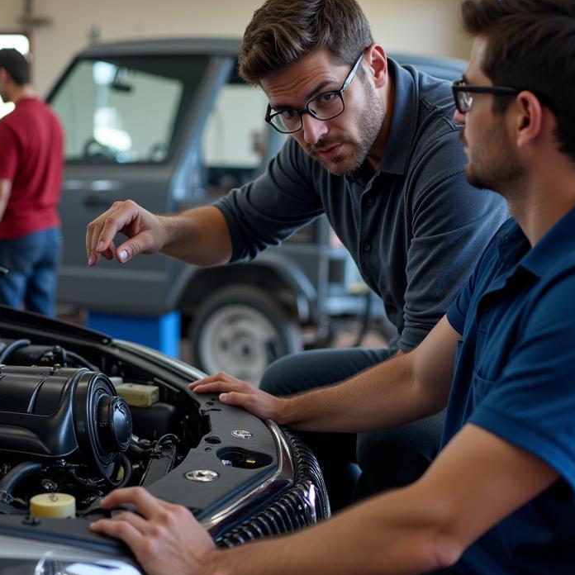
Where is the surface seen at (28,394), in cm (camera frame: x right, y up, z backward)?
(-47, -19, -166)

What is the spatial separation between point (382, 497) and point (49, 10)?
1239cm

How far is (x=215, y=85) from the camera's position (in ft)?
17.4

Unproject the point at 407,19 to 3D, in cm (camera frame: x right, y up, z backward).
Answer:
(158, 352, -1238)

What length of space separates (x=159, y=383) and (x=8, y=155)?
2884 millimetres

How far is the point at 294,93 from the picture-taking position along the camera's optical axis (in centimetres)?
219

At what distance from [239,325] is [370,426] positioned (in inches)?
134

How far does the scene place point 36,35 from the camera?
1250 cm

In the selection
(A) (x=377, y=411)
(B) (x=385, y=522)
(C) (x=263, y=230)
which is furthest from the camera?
(C) (x=263, y=230)

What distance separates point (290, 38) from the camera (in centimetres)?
214

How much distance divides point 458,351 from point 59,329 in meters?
1.15

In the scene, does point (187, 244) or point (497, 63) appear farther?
point (187, 244)

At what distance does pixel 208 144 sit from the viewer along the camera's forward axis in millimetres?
6050

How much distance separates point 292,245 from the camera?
17.1ft

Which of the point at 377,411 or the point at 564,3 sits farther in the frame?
the point at 377,411

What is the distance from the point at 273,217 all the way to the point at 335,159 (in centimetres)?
48

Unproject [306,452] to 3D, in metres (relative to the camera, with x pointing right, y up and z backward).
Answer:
(0.04, -0.32, -1.81)

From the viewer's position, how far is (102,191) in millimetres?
5293

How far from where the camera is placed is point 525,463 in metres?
1.19

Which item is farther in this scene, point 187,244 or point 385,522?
point 187,244

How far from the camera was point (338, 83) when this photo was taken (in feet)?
7.20

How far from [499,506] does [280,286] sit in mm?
4080

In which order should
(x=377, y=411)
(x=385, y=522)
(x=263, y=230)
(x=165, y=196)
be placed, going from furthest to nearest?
(x=165, y=196), (x=263, y=230), (x=377, y=411), (x=385, y=522)
